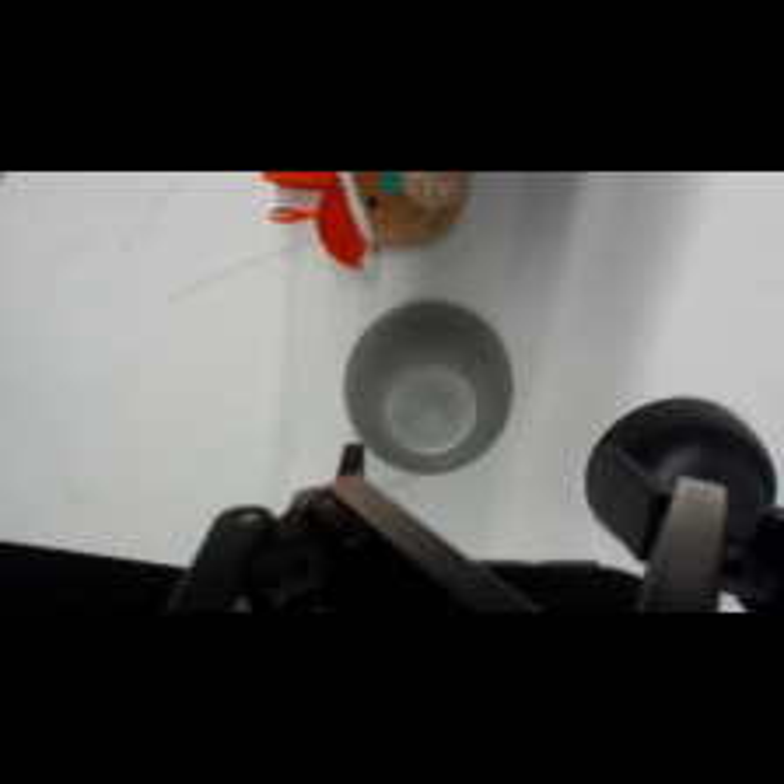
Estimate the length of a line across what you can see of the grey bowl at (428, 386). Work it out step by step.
True span ~ 16.4 cm
Opposite edges: (371, 329), (489, 447)
Apparent span = sqrt((489 - 371)**2 + (447 - 329)**2) = 167 px
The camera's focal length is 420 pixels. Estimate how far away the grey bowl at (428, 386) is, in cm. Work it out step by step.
Depth = focal length * true span / apparent span = 420 * 16.4 / 167 = 41.2 cm
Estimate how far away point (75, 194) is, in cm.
40.9
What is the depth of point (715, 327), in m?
0.42
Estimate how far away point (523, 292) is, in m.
0.42
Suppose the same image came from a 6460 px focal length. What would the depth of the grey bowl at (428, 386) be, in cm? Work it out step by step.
Depth = focal length * true span / apparent span = 6460 * 16.4 / 167 = 634.4 cm
